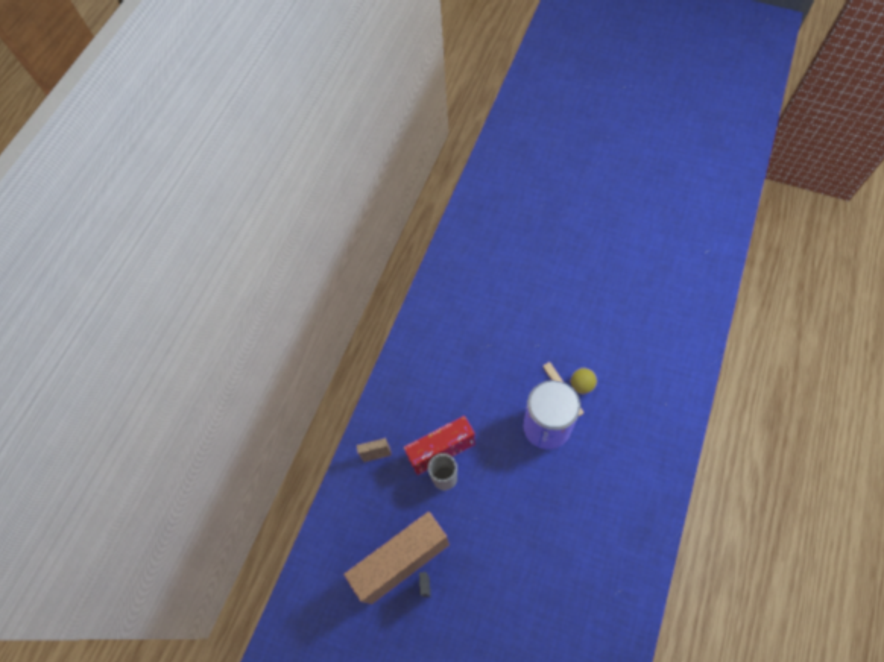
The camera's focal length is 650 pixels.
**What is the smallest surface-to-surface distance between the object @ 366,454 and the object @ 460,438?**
1 inch.

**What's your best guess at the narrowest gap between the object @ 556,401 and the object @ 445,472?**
5 inches.

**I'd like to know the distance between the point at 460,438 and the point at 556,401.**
6 inches.

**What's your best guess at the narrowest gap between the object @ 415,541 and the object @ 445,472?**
2 inches.

